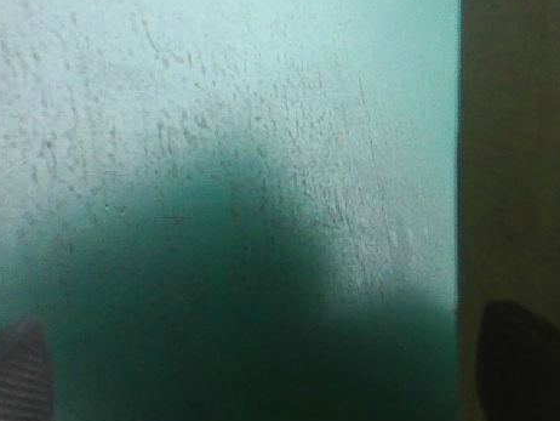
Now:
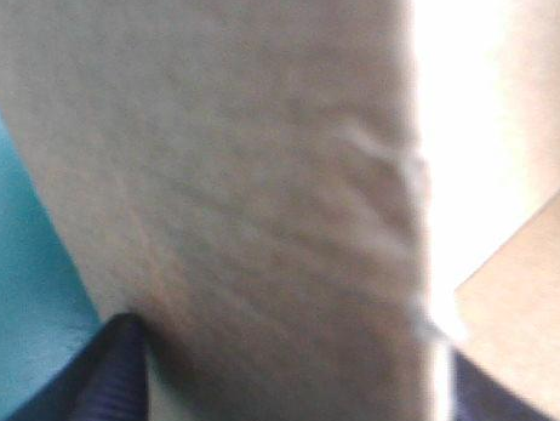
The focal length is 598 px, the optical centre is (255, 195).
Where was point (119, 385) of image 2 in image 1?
on the gripper
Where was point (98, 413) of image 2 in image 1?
on the gripper
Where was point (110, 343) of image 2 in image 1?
on the gripper
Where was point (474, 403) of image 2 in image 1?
on the gripper
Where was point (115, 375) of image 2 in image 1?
on the gripper
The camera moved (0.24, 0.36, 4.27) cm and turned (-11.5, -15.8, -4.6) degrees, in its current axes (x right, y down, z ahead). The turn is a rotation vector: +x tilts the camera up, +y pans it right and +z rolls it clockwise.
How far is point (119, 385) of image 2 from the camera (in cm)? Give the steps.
Same point in image 1: it moves with the camera, so can't triangulate
Depth ≈ 9.5 cm
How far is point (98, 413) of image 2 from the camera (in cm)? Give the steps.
Same point in image 1: it moves with the camera, so can't triangulate
Depth ≈ 8.6 cm
